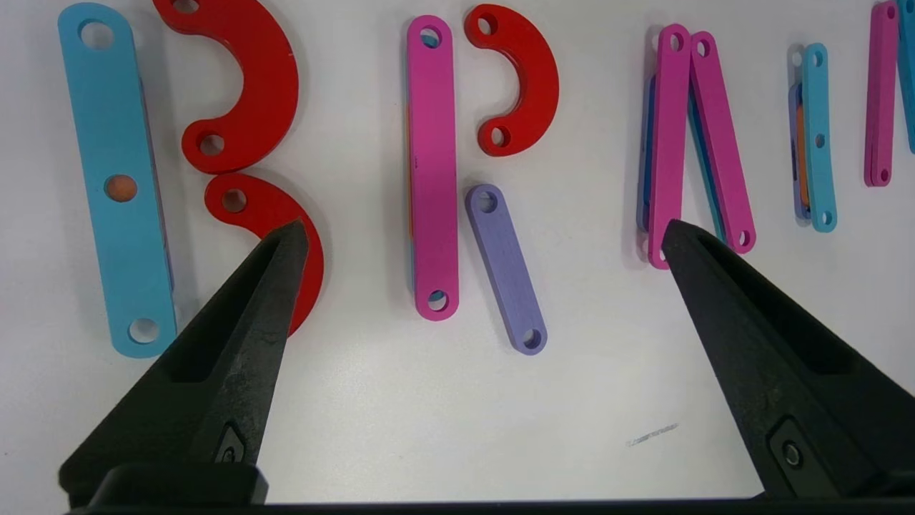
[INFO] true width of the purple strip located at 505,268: 2.0 cm
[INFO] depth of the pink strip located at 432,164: 19.9 cm
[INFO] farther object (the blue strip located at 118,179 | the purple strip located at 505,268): The purple strip
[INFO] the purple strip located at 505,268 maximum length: 8.8 cm
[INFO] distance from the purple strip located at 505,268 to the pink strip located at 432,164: 6.1 cm
